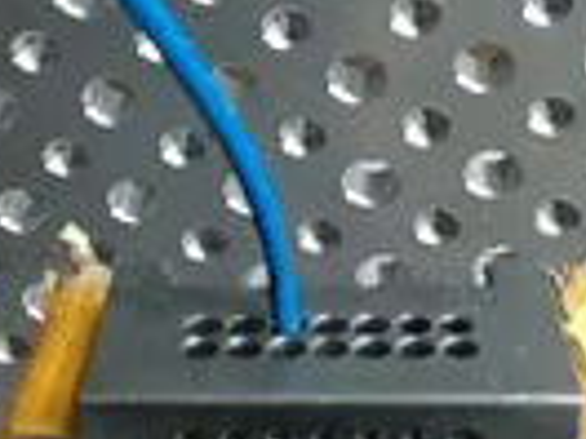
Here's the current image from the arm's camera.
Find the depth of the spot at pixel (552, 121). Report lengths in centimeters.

Depth: 21.5 centimeters.

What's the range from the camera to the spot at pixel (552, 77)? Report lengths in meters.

0.207 meters, roughly.

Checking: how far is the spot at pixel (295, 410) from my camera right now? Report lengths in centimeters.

Its depth is about 10.9 centimeters.

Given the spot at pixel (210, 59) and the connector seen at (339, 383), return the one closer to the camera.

the connector seen at (339, 383)

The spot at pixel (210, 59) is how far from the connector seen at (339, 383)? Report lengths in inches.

I get 4.2 inches.

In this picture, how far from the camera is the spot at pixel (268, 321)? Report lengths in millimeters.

About 120 millimeters from the camera.

